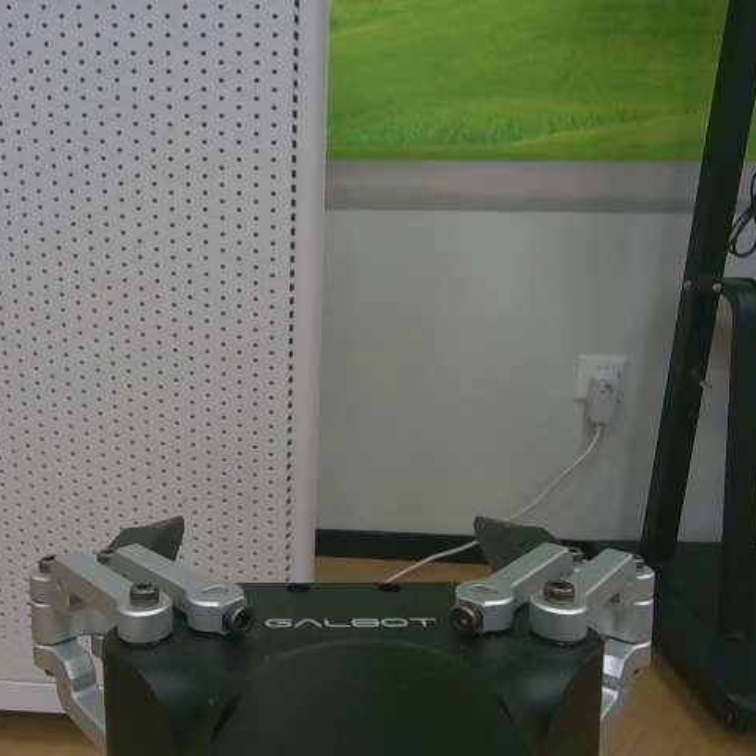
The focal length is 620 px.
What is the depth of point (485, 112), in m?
1.062
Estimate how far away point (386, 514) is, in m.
1.258
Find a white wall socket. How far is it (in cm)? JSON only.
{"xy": [596, 366], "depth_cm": 115.0}
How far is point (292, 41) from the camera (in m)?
0.581
